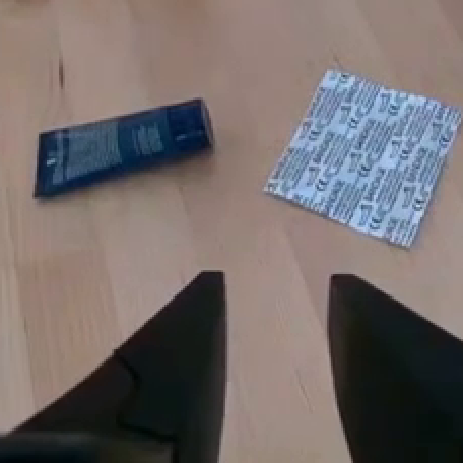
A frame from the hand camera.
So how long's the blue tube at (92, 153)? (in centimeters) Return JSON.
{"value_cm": 10.3}
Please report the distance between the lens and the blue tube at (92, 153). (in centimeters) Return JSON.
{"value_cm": 36.4}
